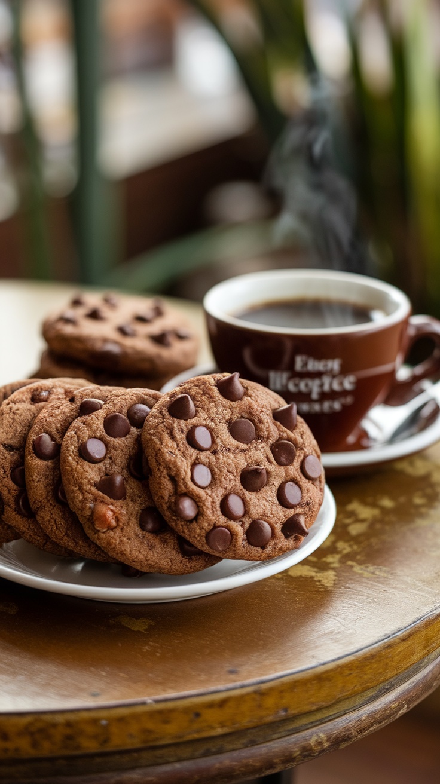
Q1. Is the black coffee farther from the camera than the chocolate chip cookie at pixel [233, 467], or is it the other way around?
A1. the black coffee

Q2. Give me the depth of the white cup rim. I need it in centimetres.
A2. 63.3 centimetres

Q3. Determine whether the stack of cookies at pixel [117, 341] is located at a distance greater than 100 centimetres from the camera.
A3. no

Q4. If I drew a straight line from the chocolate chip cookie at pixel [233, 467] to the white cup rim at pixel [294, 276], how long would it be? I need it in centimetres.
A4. 18.3 centimetres

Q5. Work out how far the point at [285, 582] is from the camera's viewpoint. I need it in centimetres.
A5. 50.2 centimetres

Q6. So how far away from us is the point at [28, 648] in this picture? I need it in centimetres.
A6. 46.0 centimetres

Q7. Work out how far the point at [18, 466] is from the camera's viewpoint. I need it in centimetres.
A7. 48.2 centimetres

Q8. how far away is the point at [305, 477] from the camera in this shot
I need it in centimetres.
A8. 48.6 centimetres

